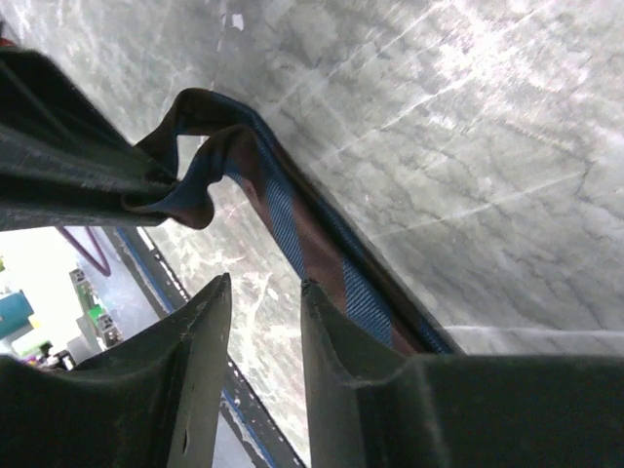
Along the viewing direction, how far away is the surface at column 299, row 218? Round it. Spell it out. Answer: eighteen centimetres
Can you tell how far the surface at column 172, row 448 is from the camera? Round it. Spell it out. Answer: seven centimetres
Find the distance between the surface at column 424, row 220 and the camera. Round it. Spell it out. Answer: fourteen centimetres
How do the surface at column 161, row 382 and the surface at column 169, row 46 compare, which is closer to the camera? Answer: the surface at column 161, row 382
In this picture, how far from the camera is the surface at column 82, row 331? Round it. Spell it out. Answer: one hundred three centimetres
